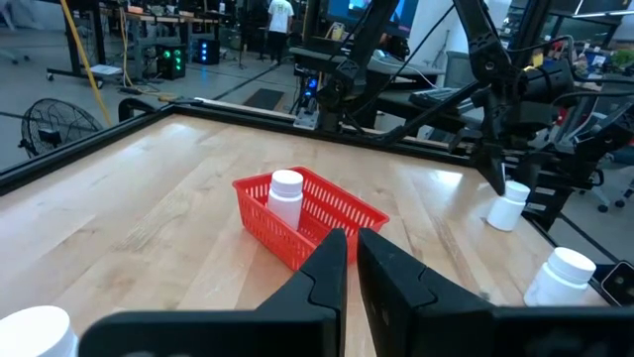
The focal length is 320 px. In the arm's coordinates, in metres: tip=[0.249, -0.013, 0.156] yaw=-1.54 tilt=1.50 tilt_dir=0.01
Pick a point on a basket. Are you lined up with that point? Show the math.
Basket: at (308, 223)
Spot straight below the gripper: below the picture
Error right in the picture ≈ 0.004 m
Error up in the picture ≈ 0.272 m
Picture right, in the arm's axes = (cos(yaw), sin(yaw)) = (cos(-1.54), sin(-1.54)) = (0.031, -1.000)
Picture up, in the arm's axes = (-sin(yaw), cos(yaw)) = (1.000, 0.031)
Move = error right × picture right + error up × picture up = 0.004 × (0.031, -1.000) + 0.272 × (1.000, 0.031) = (0.272, 0.004) m
Goal = tip + move = (0.249, -0.013) + (0.272, 0.004) = (0.521, -0.009) m
Distance to move = √(0.272² + 0.004²) = 0.272 m
Lined up (within 0.02 m)? 0.272 ≥ 0.02, so no
